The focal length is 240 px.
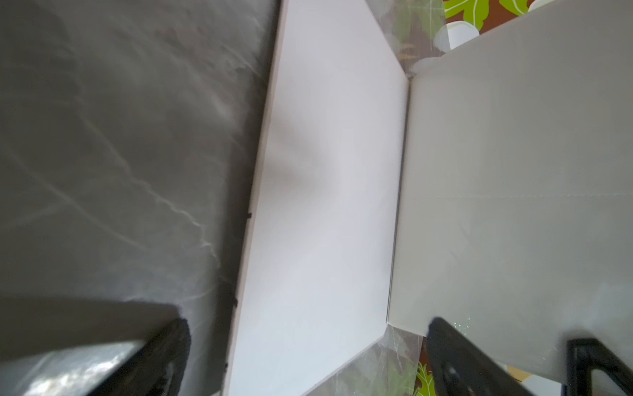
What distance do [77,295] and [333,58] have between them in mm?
152

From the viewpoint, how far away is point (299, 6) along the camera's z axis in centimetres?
12.0

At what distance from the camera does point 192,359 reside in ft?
0.335

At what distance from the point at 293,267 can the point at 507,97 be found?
8.27 inches

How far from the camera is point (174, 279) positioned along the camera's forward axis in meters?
0.091

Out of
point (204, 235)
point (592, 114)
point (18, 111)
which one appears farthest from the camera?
point (592, 114)

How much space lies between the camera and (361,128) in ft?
0.593

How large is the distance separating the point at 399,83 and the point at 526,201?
0.464 feet

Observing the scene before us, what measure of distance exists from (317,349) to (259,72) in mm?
153

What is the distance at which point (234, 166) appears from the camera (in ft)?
0.351

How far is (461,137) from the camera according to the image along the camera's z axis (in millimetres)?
225

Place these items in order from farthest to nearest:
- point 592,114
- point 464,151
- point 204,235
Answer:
point 464,151, point 592,114, point 204,235

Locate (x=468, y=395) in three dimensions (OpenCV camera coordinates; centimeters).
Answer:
(4.9, 6.0, 8.2)

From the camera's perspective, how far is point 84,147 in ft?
0.214

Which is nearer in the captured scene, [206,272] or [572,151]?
[206,272]

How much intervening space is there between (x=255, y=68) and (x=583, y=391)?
0.261 meters

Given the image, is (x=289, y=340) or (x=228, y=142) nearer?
(x=228, y=142)

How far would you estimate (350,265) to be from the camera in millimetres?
183

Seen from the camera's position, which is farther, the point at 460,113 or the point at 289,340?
the point at 460,113

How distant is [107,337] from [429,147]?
263 millimetres

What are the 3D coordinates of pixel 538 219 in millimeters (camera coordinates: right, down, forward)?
(158, 14, 183)

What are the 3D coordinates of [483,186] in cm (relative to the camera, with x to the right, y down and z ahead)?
(13.7, -0.9, 20.9)

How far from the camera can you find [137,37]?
7.2 centimetres
